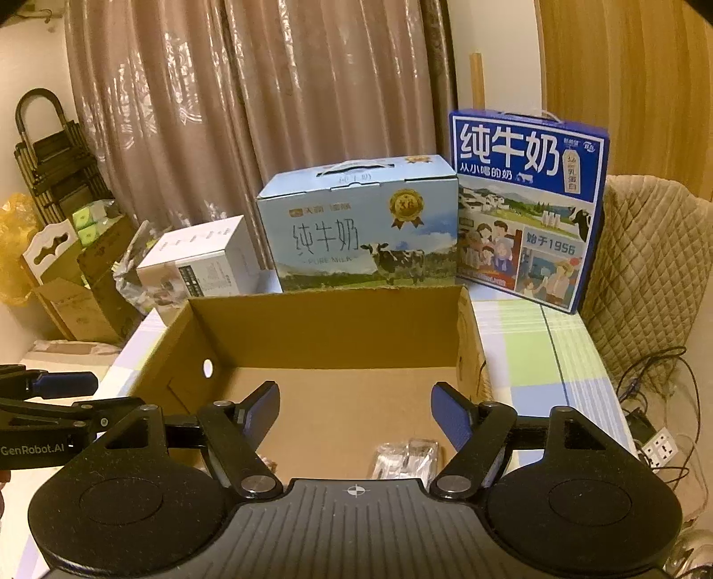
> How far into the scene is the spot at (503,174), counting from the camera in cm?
41 centimeters
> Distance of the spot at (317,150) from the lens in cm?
129 centimeters
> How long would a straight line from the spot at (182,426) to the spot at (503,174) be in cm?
47 centimeters
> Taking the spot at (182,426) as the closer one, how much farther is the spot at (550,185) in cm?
29 centimeters
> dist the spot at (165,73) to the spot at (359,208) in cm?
141 centimeters
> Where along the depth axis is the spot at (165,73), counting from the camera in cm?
104 centimeters
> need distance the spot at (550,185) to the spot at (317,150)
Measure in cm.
113 centimeters
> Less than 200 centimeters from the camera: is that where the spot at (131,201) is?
yes
